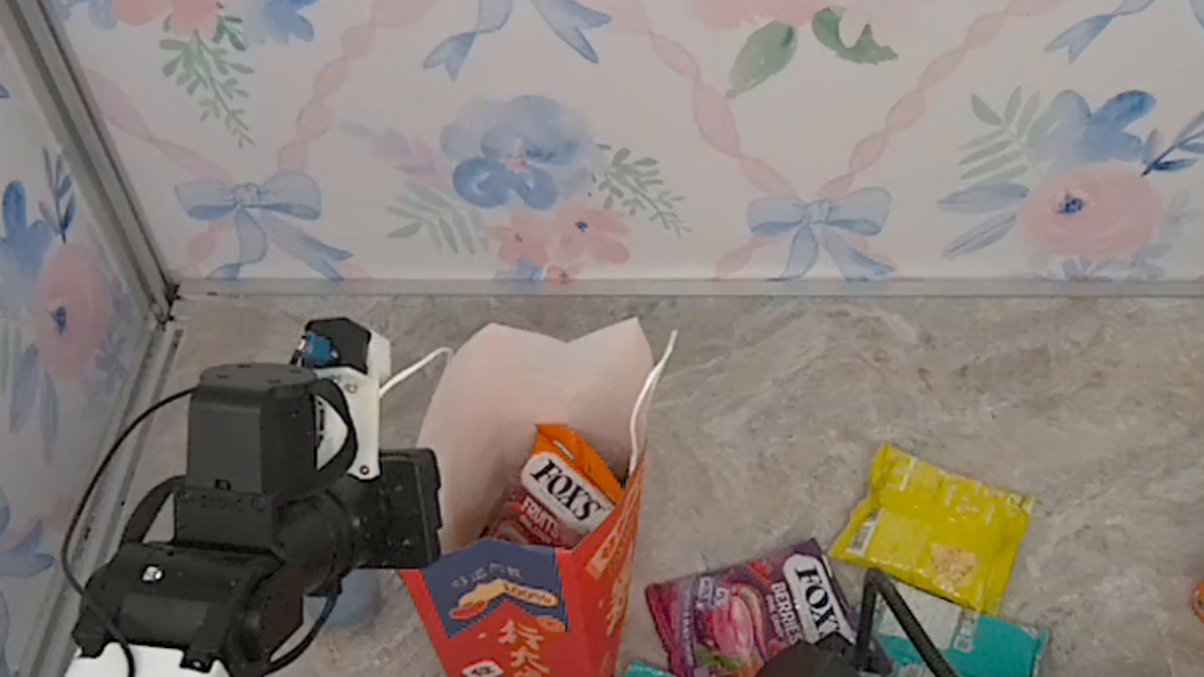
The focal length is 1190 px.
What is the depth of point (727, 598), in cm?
97.2
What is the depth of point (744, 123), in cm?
111.7
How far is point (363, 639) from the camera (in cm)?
97.8
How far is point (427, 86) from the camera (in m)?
1.08
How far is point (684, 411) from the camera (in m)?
1.14
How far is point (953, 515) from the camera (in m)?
1.02
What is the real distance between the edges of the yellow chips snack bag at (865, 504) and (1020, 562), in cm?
13.9
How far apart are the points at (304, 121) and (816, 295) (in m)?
0.53
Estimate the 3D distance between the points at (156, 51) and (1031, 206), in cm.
83.9
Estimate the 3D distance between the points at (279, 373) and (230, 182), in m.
0.63
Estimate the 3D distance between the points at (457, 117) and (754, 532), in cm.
47.3
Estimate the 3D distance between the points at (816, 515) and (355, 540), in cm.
50.9
